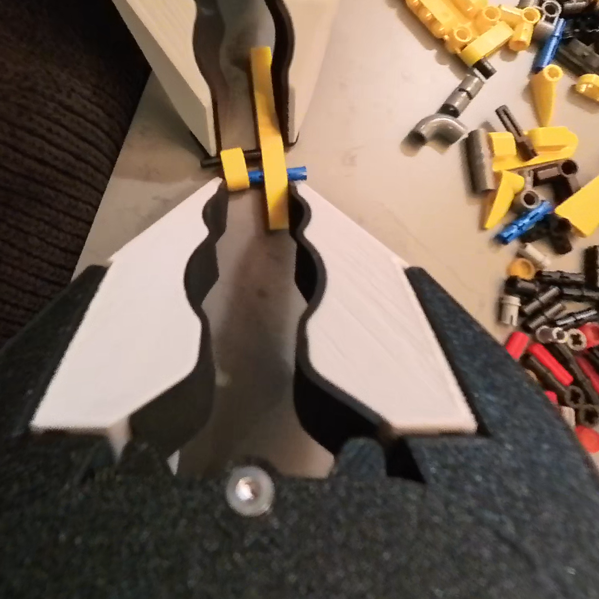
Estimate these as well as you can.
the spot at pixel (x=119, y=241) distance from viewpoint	142 mm
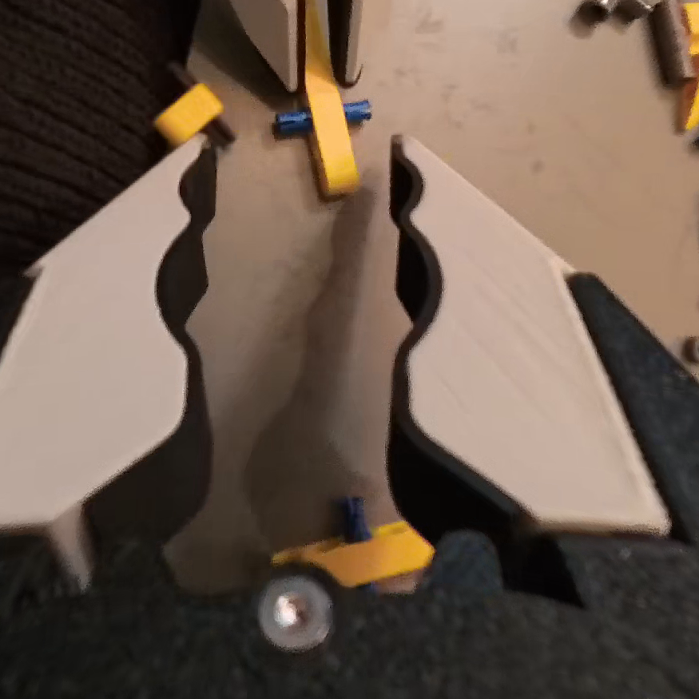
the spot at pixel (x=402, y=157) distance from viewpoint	122 mm
